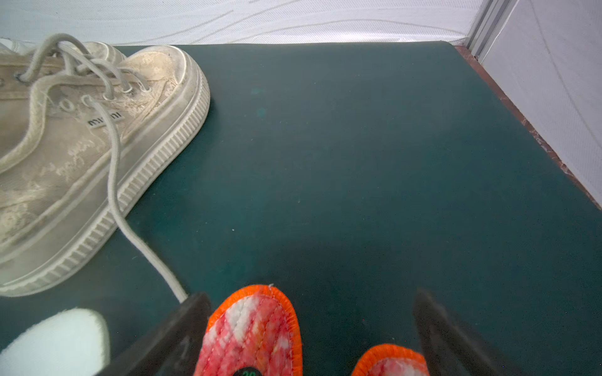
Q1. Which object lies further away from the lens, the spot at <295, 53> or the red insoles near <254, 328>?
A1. spot at <295, 53>

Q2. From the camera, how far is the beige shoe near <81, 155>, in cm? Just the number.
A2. 15.2

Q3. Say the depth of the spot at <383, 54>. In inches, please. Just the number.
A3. 13.9

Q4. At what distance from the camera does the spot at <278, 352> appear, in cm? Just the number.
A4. 12.4

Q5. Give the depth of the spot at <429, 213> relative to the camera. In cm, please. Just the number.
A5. 18.5

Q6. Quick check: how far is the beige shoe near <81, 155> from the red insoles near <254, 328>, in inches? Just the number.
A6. 6.6

